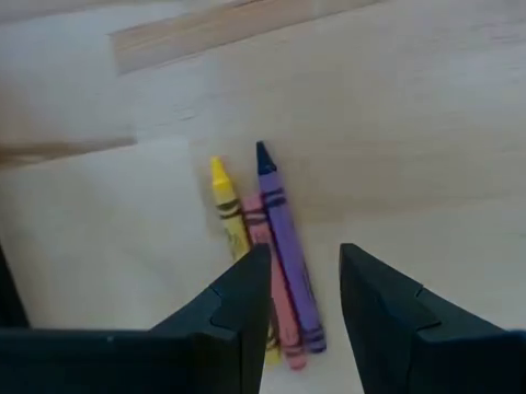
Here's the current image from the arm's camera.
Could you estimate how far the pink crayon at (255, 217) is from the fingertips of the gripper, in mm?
44 millimeters
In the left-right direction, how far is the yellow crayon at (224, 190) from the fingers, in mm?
Left by 32 millimeters
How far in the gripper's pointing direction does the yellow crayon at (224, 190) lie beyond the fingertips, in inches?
1.7 inches
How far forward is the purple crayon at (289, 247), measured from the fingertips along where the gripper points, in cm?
3.5 centimeters
